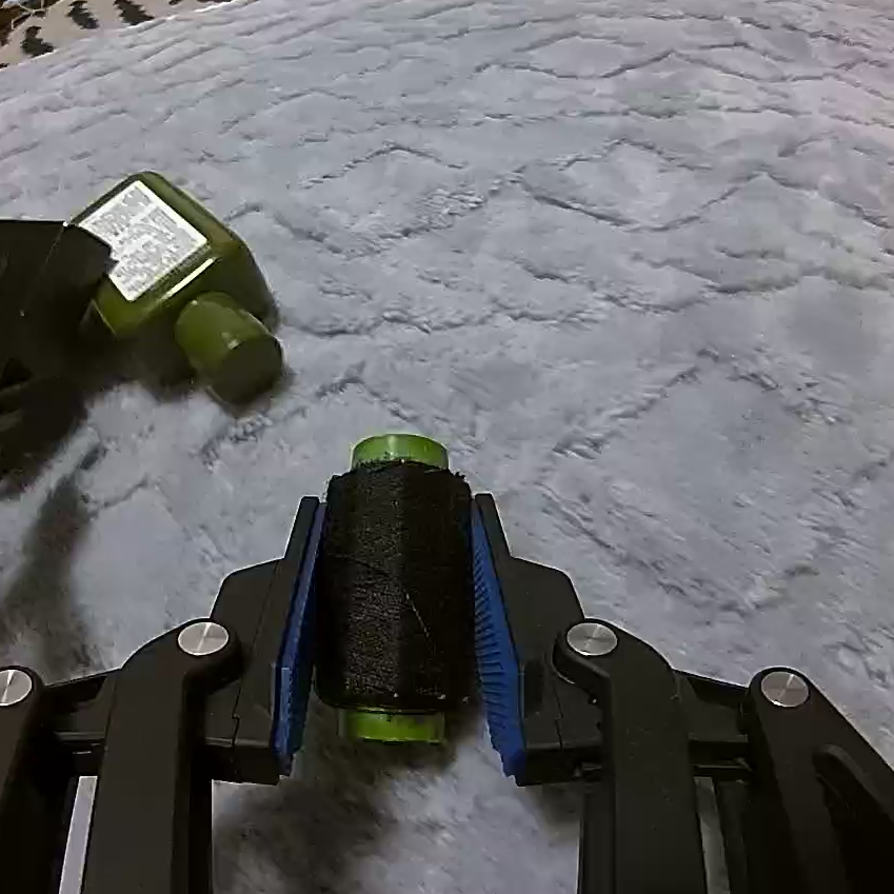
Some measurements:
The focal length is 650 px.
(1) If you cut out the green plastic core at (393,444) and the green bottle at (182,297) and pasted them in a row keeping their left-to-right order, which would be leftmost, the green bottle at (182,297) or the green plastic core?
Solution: the green bottle
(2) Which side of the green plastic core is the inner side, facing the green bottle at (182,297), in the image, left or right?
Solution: left
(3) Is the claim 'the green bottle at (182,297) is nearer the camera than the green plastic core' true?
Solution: no
